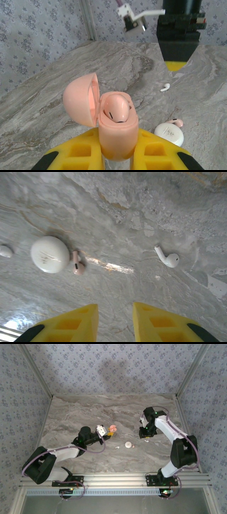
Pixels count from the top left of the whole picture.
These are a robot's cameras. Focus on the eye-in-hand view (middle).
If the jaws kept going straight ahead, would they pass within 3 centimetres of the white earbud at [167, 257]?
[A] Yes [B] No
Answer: [B] No
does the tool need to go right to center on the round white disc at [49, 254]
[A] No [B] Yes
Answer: [A] No
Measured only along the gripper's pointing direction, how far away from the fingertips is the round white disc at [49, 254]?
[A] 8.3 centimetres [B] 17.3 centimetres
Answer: [A] 8.3 centimetres
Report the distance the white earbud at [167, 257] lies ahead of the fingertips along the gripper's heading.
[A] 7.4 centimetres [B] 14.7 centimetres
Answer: [A] 7.4 centimetres
